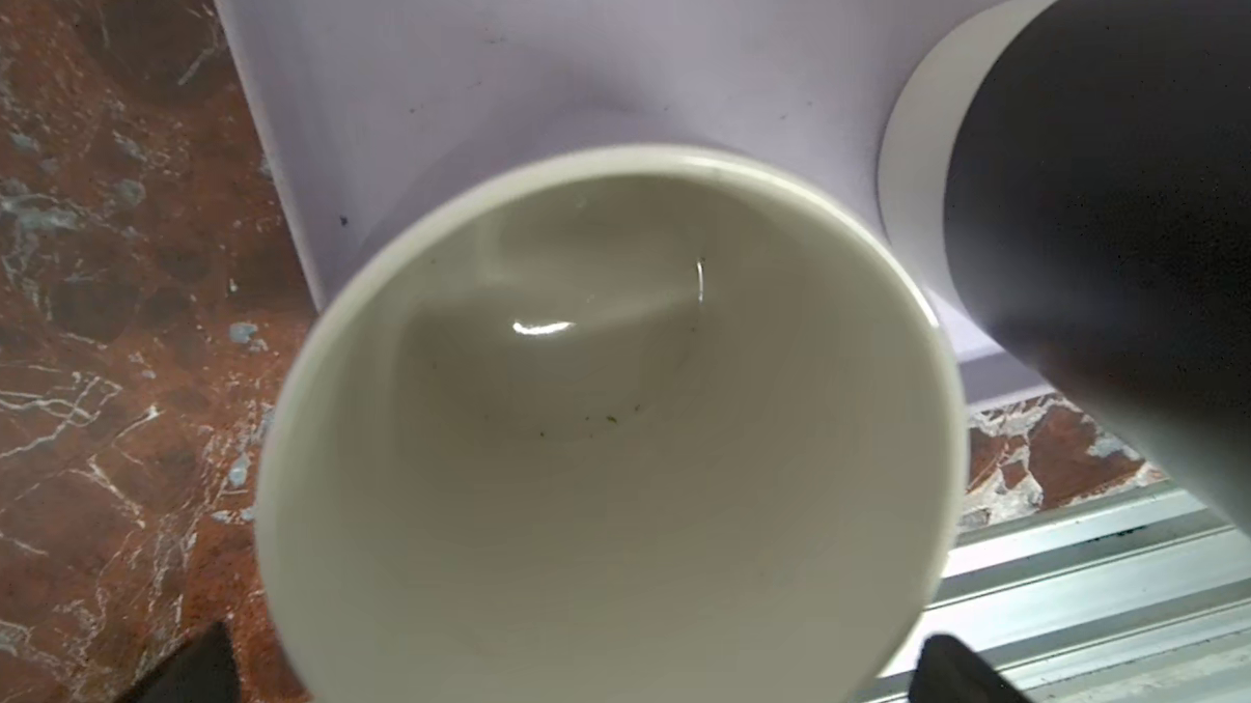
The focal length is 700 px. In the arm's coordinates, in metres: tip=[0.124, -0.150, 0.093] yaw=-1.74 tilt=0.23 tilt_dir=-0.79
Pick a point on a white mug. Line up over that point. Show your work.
White mug: pixel (570, 374)
Spot straight below the gripper: (524, 397)
Gap right in the picture: about 0.011 m
Gap up in the picture: about 0.008 m
Picture right, in the arm's axes = (cos(yaw), sin(yaw)) = (cos(-1.74), sin(-1.74)) = (-0.168, -0.986)
Picture up, in the arm's axes = (-sin(yaw), cos(yaw)) = (0.986, -0.168)
Move = gap right * picture right + gap up * picture up = 0.011 * (-0.168, -0.986) + 0.008 * (0.986, -0.168) = (0.006, -0.012) m
Goal = tip + move = (0.124, -0.150) + (0.006, -0.012) = (0.130, -0.162) m
Length of the move = sqrt(0.006^2 + (-0.012)^2) = 0.013 m
Lined up already (within 0.02 m)? 0.013 < 0.02, so yes
